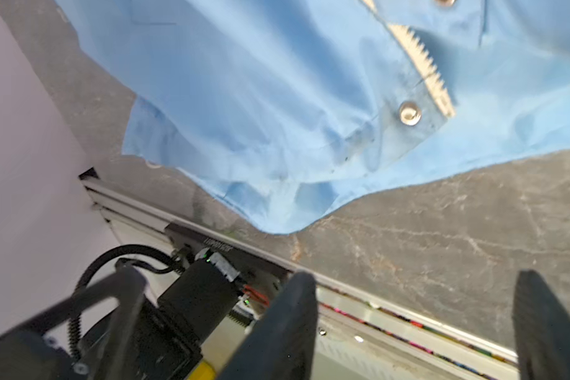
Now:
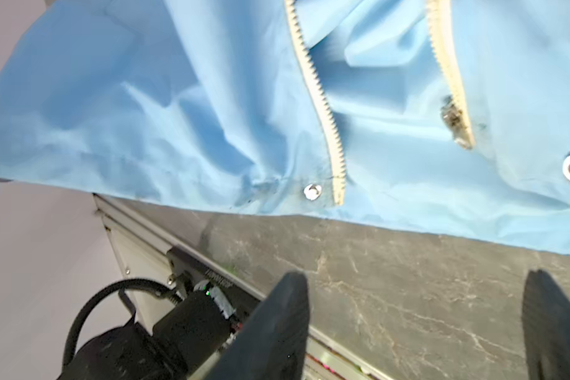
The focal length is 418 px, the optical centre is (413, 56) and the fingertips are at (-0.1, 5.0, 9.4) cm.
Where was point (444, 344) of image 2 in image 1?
[443, 257]
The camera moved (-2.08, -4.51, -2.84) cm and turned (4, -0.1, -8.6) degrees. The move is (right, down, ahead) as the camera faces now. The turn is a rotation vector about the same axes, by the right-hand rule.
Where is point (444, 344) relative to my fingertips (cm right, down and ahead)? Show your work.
In image 1: (443, 257)
Lens distortion: small, but non-square pixels can throw off triangulation
Depth ≈ 28.8 cm
Right of the camera ≈ 2.1 cm
Down from the camera ≈ 18.6 cm
From the fingertips = (right, down, depth) - fingertips = (2.1, 18.6, 28.8) - (-0.1, 5.0, 9.4) = (2.2, 13.6, 19.4) cm
Would the fingertips close on that exact spot? no
